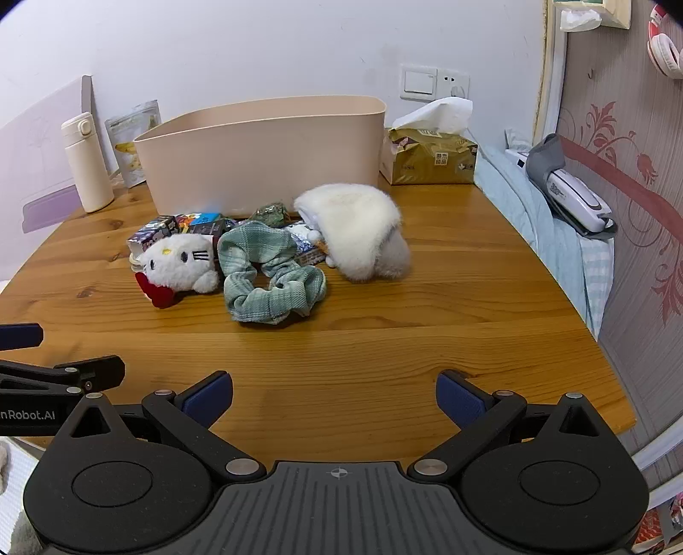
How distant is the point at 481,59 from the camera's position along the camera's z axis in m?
0.549

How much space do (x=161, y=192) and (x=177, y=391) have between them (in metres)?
0.246

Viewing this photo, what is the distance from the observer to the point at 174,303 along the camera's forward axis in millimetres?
251

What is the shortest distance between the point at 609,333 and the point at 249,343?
2.372ft

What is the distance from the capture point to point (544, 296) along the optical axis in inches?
9.90

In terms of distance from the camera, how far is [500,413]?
7.7cm

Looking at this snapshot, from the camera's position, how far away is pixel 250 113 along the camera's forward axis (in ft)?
1.383

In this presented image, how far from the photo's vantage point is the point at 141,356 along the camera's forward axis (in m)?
0.210

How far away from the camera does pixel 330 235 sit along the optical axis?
0.803 feet

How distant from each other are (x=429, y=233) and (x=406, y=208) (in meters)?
0.060

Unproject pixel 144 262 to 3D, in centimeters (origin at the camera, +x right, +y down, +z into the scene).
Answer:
(-16.3, -3.2, 23.3)

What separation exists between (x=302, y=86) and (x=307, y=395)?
69.0 cm

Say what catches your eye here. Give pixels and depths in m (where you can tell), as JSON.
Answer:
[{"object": "banana snack pouch", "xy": [128, 139], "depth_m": 0.448}, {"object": "gold tissue box", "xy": [431, 158], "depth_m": 0.393}, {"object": "wooden table", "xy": [427, 324], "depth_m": 0.231}, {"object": "red bow", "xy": [161, 294], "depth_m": 0.238}, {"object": "green wrapper", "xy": [271, 214], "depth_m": 0.294}, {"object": "green plaid scrunchie", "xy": [269, 278]}]

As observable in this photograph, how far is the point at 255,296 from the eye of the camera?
21.8 cm

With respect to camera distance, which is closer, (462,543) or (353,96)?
(462,543)

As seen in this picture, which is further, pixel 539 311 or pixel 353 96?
pixel 353 96

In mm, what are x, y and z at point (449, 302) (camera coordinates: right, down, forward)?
(90, 1, 248)

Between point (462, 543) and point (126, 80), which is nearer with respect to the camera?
point (462, 543)
